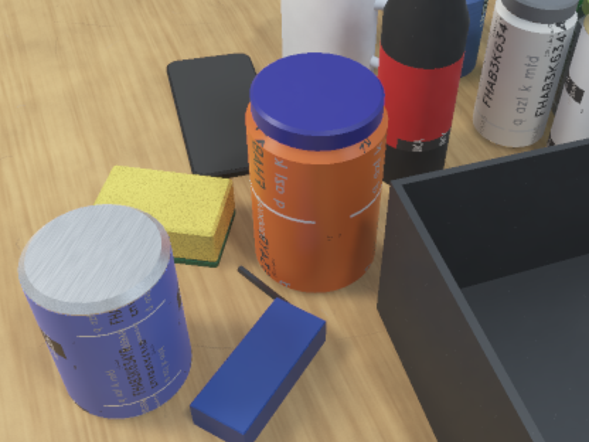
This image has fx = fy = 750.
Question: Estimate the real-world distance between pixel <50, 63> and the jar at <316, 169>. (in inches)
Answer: Around 15 inches

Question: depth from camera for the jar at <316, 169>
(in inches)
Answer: Around 17 inches

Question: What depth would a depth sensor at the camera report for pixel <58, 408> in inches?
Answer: Around 18 inches

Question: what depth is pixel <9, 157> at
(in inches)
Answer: Around 24 inches

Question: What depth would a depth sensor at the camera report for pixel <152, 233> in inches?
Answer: Around 16 inches

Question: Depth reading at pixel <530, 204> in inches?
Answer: Around 18 inches

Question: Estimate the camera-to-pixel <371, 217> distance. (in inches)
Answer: Around 19 inches

